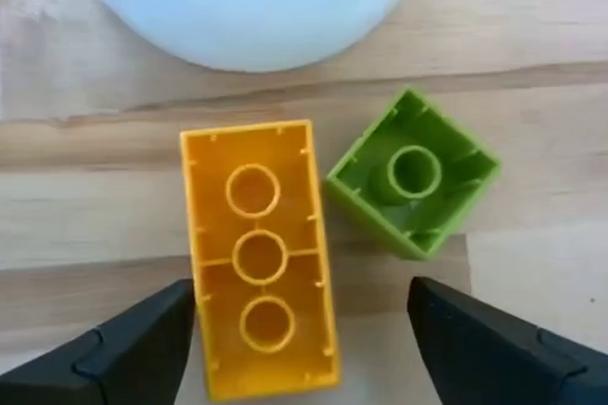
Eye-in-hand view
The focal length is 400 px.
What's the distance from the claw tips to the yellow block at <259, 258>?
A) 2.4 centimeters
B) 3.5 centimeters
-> A
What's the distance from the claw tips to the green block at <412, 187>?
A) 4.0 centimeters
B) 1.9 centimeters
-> A
